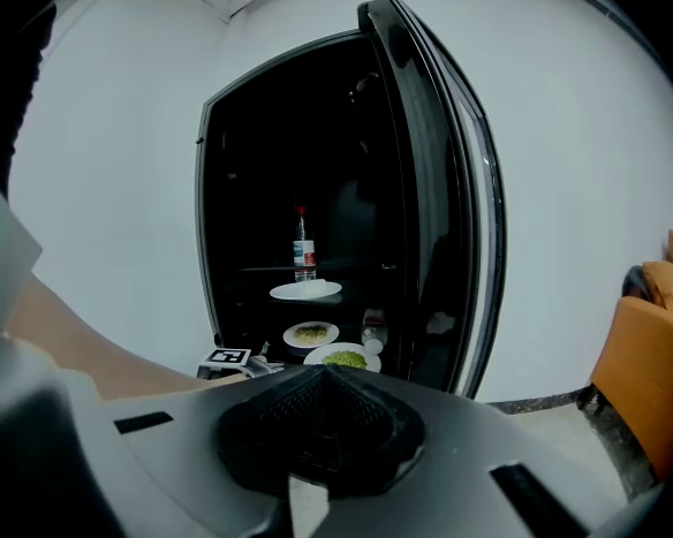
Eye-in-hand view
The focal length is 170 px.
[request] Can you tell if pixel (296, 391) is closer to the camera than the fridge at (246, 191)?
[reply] Yes
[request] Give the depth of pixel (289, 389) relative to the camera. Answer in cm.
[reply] I'd say 6.5 centimeters.
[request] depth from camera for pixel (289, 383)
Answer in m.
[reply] It's about 0.073 meters away.
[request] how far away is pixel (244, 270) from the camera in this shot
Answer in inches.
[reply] I'd say 13.4 inches.
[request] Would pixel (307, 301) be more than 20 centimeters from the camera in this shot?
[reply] Yes
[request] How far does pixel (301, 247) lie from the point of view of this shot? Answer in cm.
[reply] About 47.9 centimeters.
